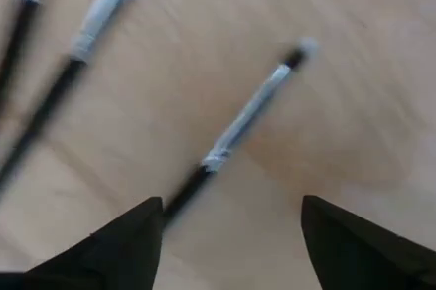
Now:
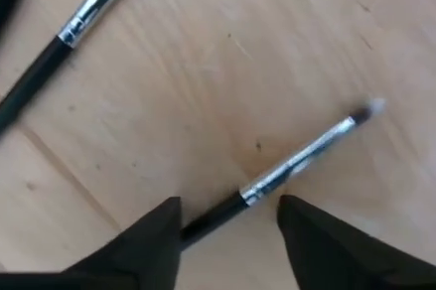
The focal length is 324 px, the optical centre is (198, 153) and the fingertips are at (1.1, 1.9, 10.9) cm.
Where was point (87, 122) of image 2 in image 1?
[104, 127]
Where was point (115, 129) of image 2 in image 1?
[127, 130]
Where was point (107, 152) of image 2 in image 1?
[123, 151]
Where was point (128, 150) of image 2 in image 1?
[143, 148]
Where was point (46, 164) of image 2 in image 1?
[71, 171]
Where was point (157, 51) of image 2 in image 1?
[162, 56]
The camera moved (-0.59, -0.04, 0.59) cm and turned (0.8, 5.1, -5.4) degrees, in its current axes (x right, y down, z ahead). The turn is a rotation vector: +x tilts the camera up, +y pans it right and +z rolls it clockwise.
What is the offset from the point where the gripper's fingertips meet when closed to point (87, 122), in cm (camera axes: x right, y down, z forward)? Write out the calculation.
Match in image 1: (104, 127)
Lens distortion: small
With the camera's turn undone = (104, 127) rotated by (-0.8, -5.1, 5.4) degrees = (75, 120)
Parallax in x = 75 - 87 = -12 px
Pixels from centre = 75 - 198 = -123 px
Depth = (focal length · move right - pixels from centre · move ahead) / parallax = (324 · (-0.59) - (-123) · 0.59) / (-12) = (-191.16 - (-72.57)) / (-12) = -118.59 / (-12) = 9.9 cm
Right of the camera = (x - centre x) · depth / focal length = (87 - 198) · 9.9 / 324 = -3.4 cm
Down from the camera = (y - centre y) · depth / focal length = (122 - 153) · 9.9 / 324 = -0.9 cm
From the fingertips = (right, down, depth) - fingertips = (-3.4, -0.9, 9.9) - (1.1, 1.9, 10.9) = (-4.5, -2.8, -1.0) cm
Would the fingertips close on that exact spot? no
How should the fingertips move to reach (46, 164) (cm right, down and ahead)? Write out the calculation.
Match in image 1: (71, 171)
Lens distortion: small, but the shift is too small to rely on once the turn is undone
Estimated depth ≈ 10.7 cm
Right of the camera = (x - centre x) · depth / focal length = (46 - 198) · 10.7 / 324 = -5.0 cm
Down from the camera = (y - centre y) · depth / focal length = (164 - 153) · 10.7 / 324 = 0.4 cm
From the fingertips = (right, down, depth) - fingertips = (-5.0, 0.4, 10.7) - (1.1, 1.9, 10.9) = (-6.1, -1.5, -0.2) cm
Would the fingertips close on that exact spot? no
